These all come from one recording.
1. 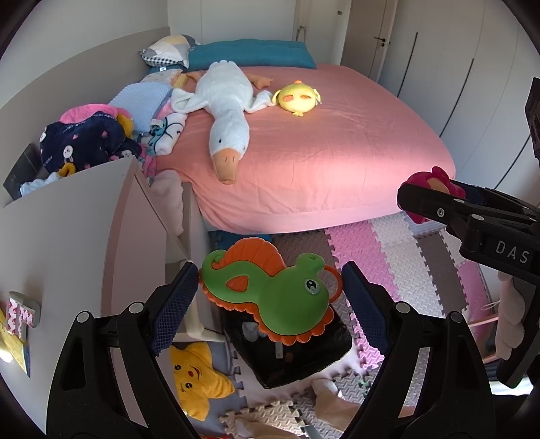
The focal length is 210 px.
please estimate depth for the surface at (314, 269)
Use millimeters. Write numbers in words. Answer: one hundred four millimetres
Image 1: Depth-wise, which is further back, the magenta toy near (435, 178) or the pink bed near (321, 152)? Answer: the pink bed
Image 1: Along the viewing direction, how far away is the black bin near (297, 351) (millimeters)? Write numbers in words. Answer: six hundred seventy-two millimetres
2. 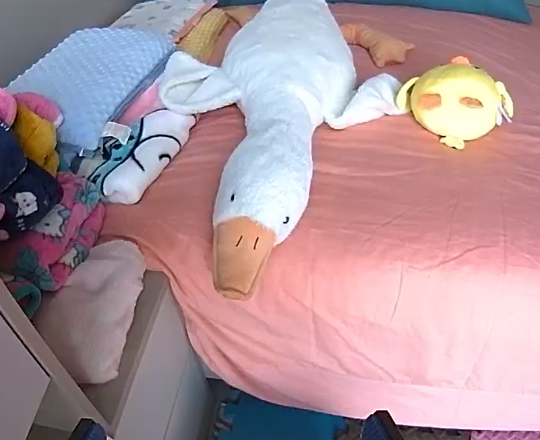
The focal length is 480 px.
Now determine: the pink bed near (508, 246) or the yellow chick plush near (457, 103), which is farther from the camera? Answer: the yellow chick plush
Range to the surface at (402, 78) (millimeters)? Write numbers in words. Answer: one thousand forty-one millimetres
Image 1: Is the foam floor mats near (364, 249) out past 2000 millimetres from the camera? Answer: no
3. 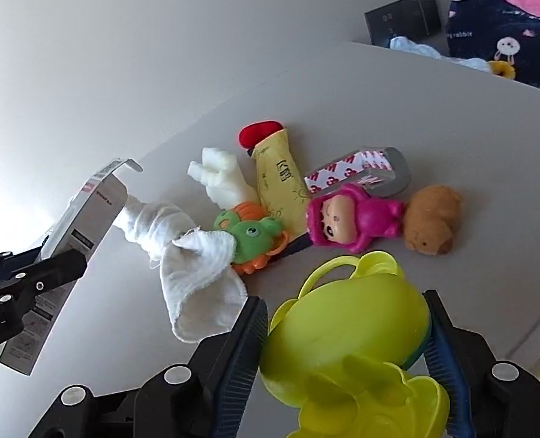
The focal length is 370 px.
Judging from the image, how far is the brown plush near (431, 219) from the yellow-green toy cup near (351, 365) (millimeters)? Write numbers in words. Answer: one hundred forty-seven millimetres
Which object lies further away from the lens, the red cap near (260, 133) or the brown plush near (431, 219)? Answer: the red cap
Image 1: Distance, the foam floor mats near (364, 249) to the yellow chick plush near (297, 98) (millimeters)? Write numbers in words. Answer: eight hundred five millimetres
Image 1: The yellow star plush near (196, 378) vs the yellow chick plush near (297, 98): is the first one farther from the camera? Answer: no
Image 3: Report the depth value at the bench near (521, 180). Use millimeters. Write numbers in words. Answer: two hundred twenty-three millimetres
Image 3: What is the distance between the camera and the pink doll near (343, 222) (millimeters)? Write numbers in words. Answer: two hundred twenty-three millimetres
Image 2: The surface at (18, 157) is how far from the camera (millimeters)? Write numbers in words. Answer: five hundred fifty-six millimetres
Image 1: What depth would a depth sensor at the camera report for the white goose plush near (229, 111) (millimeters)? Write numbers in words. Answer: six hundred sixty millimetres
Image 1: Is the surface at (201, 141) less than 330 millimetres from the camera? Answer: no
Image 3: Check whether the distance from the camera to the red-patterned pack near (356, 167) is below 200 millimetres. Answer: no
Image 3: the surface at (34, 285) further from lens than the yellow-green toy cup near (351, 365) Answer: yes
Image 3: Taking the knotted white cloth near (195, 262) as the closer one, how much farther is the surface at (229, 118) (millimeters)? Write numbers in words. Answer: two hundred seventeen millimetres
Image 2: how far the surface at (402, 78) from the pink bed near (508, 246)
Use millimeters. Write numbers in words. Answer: five hundred twenty-six millimetres
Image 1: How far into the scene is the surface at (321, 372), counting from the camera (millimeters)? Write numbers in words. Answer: six hundred fifty-eight millimetres
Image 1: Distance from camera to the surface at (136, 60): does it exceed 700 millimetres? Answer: yes
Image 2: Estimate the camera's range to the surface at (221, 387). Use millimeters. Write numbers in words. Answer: one thousand twenty-one millimetres
